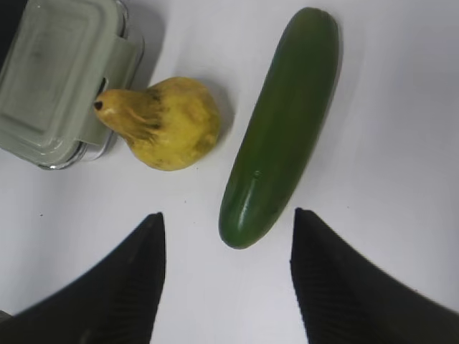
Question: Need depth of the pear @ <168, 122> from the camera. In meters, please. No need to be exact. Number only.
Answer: 0.24

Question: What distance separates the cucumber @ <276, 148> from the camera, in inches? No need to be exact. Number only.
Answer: 9

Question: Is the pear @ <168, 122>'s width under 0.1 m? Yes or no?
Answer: Yes.

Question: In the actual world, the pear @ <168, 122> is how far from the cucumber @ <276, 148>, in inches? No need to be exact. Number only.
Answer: 3

